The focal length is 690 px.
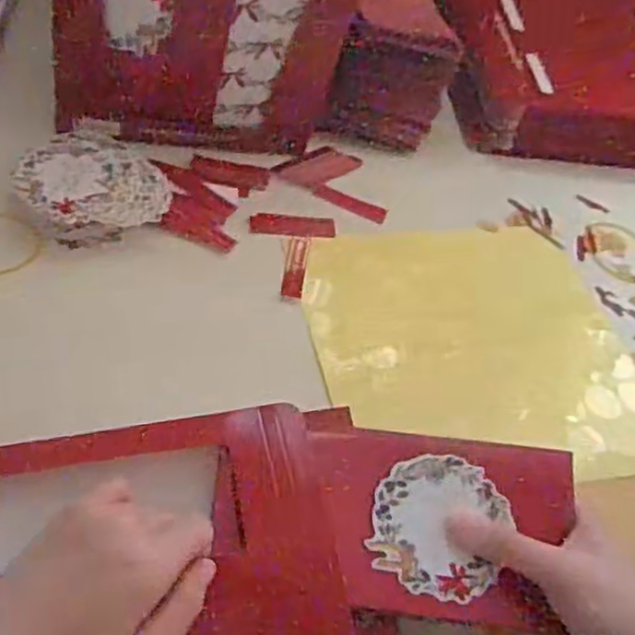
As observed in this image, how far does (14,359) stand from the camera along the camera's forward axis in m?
0.42

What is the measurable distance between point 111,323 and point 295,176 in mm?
199

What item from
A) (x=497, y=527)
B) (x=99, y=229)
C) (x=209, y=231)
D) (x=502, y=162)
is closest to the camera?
(x=497, y=527)

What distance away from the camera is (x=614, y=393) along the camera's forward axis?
0.52m

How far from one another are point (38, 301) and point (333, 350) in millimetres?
204

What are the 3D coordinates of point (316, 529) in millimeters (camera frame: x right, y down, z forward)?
(-2, 107, 347)

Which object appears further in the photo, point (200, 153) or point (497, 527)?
point (200, 153)

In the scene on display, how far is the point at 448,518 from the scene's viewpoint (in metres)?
0.36

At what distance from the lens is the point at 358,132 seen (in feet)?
1.95

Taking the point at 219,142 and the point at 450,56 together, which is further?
the point at 450,56

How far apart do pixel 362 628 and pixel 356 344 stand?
20.3cm

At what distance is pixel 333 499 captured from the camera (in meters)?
0.35

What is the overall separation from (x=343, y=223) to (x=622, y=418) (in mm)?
233

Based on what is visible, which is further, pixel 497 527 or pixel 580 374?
pixel 580 374

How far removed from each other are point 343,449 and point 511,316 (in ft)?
0.76

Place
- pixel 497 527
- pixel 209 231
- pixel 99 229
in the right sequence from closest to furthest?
pixel 497 527 < pixel 99 229 < pixel 209 231

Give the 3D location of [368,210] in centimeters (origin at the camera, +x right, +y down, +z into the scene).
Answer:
(3.6, -8.4, 56.8)

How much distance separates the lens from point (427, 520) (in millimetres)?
357

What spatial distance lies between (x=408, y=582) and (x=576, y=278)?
32.6 cm

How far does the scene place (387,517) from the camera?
35.3 centimetres

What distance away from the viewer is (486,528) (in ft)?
1.19

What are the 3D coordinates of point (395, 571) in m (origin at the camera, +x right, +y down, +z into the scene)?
(0.036, 0.124, 0.343)

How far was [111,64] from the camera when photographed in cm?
47.9
